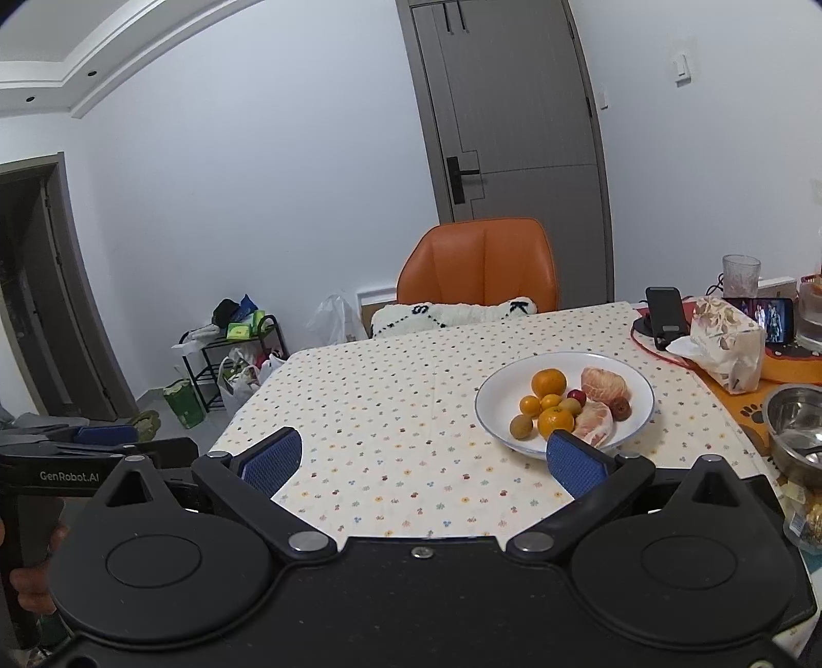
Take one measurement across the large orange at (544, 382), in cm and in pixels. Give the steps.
Actual size: about 4.3 cm
Edges: (531, 384), (567, 381)
Size in pixels = sqrt((567 - 531)^2 + (384 - 381)^2) = 36 px
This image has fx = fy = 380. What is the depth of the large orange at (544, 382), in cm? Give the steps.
Depth = focal length * actual size / size in pixels = 380 * 4.3 / 36 = 45.4 cm
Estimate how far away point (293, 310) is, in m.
2.049
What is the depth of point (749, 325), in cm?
34.7
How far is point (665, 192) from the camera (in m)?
1.131
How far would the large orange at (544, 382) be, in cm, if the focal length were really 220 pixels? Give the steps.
Depth = focal length * actual size / size in pixels = 220 * 4.3 / 36 = 26.3 cm
